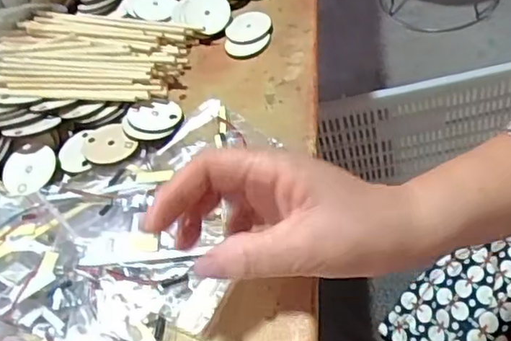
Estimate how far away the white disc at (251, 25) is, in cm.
53.3
